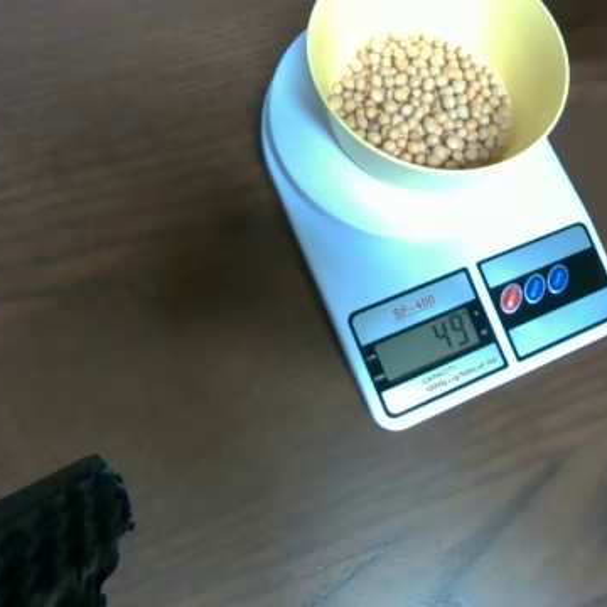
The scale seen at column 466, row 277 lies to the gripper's right.
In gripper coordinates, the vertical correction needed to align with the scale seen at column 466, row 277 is 3.9 centimeters down.
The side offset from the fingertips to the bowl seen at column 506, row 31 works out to 6.1 centimeters right.
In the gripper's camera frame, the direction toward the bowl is up.
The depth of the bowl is 27.3 centimeters.
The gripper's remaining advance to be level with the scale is 18.7 centimeters.
